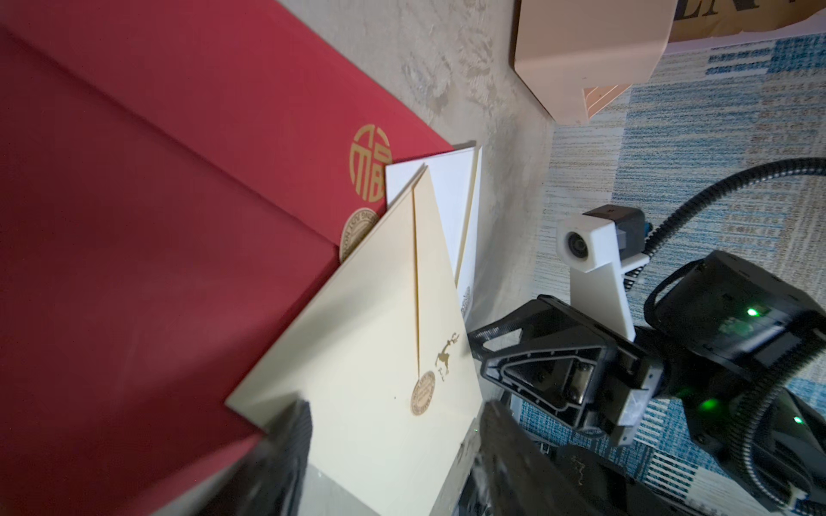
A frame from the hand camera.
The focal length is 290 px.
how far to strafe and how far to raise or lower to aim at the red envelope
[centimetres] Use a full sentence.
Depth aside, aligning with the red envelope needs a move of 4.1 centimeters to the left and 7.9 centimeters up.
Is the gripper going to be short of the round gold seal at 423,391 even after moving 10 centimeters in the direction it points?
No.
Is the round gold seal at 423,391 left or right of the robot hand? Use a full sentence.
The round gold seal at 423,391 lies to the gripper's right.
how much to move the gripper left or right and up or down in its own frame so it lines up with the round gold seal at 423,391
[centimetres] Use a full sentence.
The alignment correction needed for the round gold seal at 423,391 in the gripper frame is 1.4 centimeters to the right and 6.1 centimeters down.
